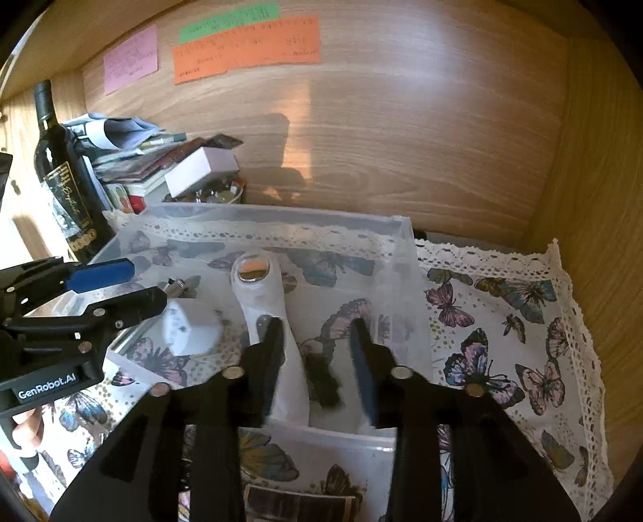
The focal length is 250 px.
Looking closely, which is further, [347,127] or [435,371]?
[347,127]

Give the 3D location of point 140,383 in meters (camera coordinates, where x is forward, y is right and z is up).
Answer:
(0.144, -0.138, -0.093)

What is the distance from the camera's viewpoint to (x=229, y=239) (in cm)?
27.3

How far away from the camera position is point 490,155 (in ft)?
0.727

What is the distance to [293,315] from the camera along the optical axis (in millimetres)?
201

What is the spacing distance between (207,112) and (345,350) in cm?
32.5

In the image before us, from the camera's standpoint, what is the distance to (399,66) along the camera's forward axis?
188 millimetres

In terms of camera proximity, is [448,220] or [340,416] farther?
[448,220]

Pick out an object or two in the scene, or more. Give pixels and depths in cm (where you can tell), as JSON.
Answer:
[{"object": "dark wine bottle", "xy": [60, 176]}, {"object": "adapter", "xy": [193, 325], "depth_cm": 14.4}, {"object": "bin", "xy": [401, 249]}, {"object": "butterfly cloth", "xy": [503, 341], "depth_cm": 16.6}]

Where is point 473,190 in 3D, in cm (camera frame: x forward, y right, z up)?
(25.8, 20.0, 9.7)

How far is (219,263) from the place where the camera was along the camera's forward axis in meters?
0.251

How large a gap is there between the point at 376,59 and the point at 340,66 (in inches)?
1.57

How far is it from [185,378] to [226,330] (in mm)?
53

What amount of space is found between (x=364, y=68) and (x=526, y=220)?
0.292m

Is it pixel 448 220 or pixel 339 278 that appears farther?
pixel 448 220

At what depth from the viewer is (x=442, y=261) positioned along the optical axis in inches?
9.60

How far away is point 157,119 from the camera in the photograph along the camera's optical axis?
0.269m

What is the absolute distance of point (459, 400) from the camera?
0.194 ft
